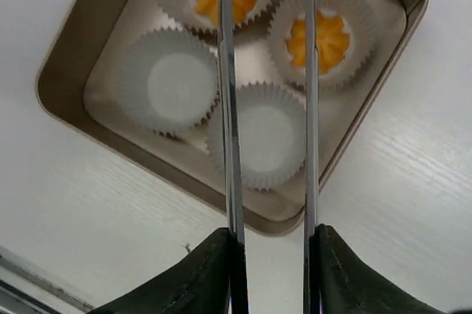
How far must the arm move sideways so the gripper is aligned with the paper cup at [270, 115]? Give it in centimeters. Tell me briefly.
Maybe 0.8 centimetres left.
fingertips to the paper cup at [270, 115], forward component along the tool axis only? Give it in centimeters. Tell me briefly.
Around 14.0 centimetres to go.
